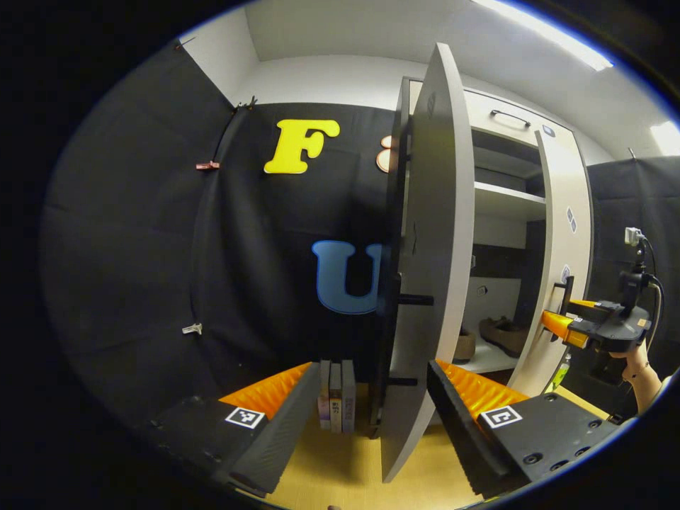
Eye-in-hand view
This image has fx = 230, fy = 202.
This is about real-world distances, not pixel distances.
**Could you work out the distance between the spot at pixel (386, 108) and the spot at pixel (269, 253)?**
91.5 cm.

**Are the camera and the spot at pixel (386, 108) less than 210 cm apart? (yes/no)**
Yes.

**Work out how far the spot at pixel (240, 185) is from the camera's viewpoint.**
84.8 cm.

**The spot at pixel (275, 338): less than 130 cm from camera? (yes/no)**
Yes.

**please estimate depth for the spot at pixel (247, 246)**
86.5 cm.

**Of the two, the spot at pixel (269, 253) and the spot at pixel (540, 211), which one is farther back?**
The spot at pixel (269, 253).

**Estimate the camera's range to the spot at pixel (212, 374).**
85.5 cm.

